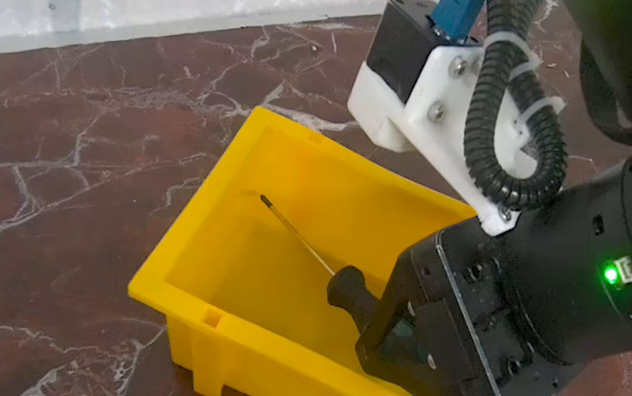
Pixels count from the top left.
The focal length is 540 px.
camera-to-surface at (296, 251) distance - 13.3 in
camera-to-surface at (600, 349) distance - 6.4 in
the surface at (29, 259) z distance from camera - 12.3 in
the surface at (419, 311) vs the surface at (224, 324) closest - The surface at (419, 311)
